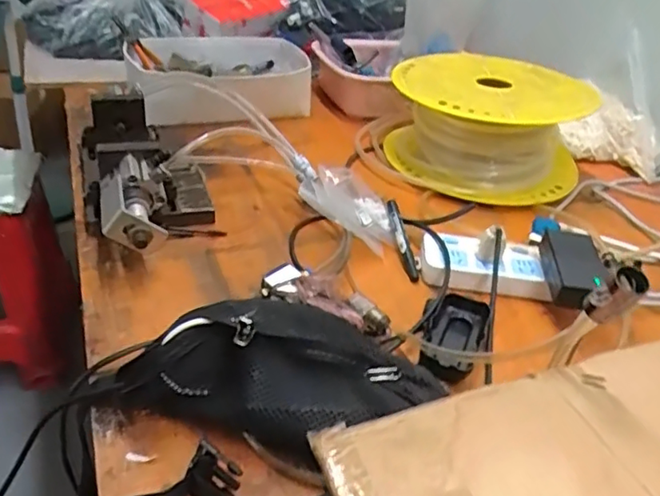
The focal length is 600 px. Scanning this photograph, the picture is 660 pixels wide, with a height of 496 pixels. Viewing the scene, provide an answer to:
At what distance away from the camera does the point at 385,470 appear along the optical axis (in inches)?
12.60

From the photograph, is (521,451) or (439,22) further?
(439,22)

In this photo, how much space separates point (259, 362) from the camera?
46.5 cm

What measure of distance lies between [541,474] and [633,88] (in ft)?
2.920

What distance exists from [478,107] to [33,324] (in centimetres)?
114.2

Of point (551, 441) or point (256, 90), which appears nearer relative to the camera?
point (551, 441)

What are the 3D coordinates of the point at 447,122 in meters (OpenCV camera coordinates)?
(0.168, -0.181, 0.860)

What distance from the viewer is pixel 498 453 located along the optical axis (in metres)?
0.330

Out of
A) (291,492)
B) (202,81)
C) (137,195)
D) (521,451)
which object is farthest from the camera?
(202,81)

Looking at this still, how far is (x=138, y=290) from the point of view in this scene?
0.638 m

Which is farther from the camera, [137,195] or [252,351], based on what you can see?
[137,195]

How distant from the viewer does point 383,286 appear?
68.4cm

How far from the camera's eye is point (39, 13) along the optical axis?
51.04 inches

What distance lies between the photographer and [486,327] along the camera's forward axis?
0.607m

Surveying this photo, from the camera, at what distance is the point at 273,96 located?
1093 mm

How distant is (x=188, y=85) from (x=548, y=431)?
72.5 cm

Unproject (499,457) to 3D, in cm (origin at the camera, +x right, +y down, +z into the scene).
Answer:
(9.3, 11.4, 32.7)

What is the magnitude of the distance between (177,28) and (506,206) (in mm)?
863

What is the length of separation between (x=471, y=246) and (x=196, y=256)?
1.055ft

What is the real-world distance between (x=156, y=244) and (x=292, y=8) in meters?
0.877

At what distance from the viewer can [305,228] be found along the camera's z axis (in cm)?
76.8

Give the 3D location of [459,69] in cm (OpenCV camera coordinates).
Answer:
(20.2, -28.0, 93.6)

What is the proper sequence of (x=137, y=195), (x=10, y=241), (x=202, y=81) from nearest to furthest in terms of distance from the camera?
(x=137, y=195) < (x=202, y=81) < (x=10, y=241)
